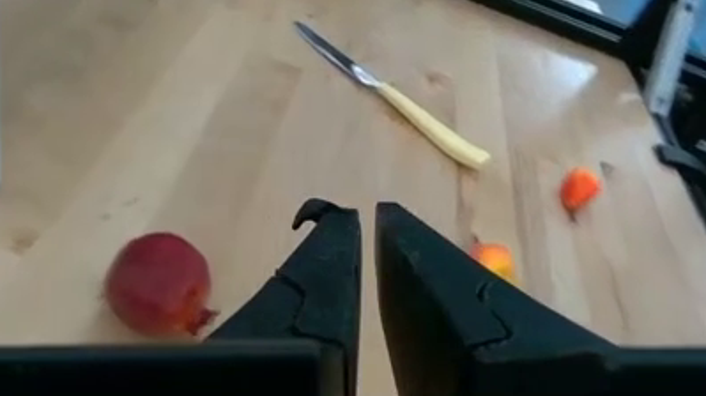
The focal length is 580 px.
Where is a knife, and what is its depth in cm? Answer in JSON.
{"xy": [469, 154], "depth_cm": 44.3}
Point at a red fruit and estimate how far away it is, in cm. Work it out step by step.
Position in the image: (158, 278)
Endpoints: (105, 284), (209, 284)
Span in the image = 209 − 105 = 104 px
Actual span ≈ 4.7 cm
Depth = focal length × actual span / span in the image = 580 × 4.7 / 104 = 26.2 cm
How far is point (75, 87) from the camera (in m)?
0.38
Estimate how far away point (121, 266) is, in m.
0.26
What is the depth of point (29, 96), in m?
0.36
